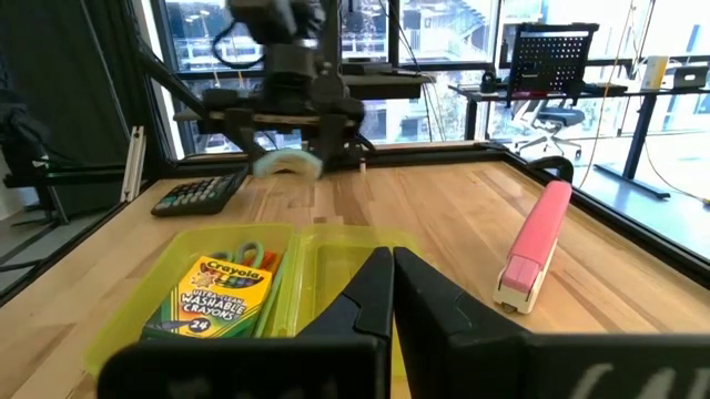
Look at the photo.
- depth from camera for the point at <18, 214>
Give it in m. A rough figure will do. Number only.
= 2.74
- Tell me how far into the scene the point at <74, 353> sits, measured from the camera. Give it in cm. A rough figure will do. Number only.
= 31
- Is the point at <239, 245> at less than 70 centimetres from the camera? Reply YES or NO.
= YES
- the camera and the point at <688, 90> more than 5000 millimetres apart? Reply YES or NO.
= NO
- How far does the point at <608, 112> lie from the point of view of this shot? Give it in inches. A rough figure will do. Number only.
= 131
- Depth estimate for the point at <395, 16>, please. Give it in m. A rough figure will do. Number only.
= 1.46
